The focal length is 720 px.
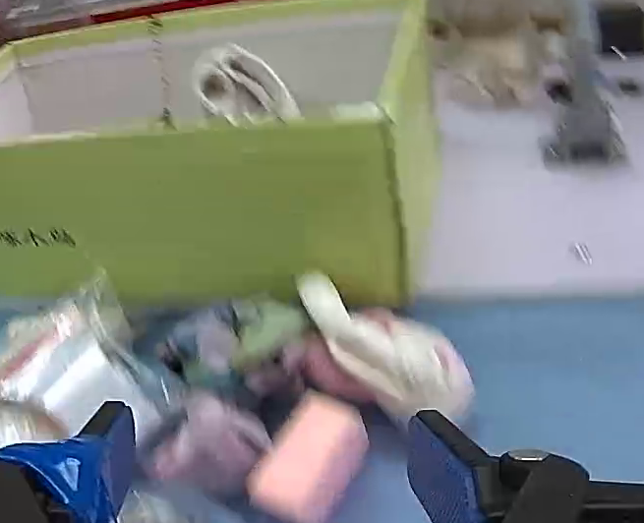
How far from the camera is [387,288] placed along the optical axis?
302mm

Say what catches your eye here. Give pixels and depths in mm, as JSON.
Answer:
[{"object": "pink block", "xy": [311, 464], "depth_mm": 230}, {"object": "green box", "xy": [176, 199], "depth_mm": 297}]

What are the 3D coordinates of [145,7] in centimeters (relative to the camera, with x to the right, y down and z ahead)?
(-12.5, -18.2, 49.2)

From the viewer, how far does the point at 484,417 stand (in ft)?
0.890

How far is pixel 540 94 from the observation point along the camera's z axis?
44.0 cm

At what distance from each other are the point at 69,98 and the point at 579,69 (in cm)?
31.6

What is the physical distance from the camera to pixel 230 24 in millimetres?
407

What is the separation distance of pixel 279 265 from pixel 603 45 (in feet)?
1.022

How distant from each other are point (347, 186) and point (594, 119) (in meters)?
0.159

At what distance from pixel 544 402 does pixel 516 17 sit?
241 millimetres

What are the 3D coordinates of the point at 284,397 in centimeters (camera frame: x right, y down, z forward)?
(-1.4, 5.3, 28.3)

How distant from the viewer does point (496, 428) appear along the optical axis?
10.50 inches

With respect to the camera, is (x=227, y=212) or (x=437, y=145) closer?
(x=227, y=212)

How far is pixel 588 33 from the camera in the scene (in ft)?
1.073

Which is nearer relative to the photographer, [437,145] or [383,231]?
[383,231]

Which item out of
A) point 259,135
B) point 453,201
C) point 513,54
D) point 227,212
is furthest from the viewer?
point 513,54

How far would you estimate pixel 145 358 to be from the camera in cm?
32.4

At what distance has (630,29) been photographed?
0.461 m
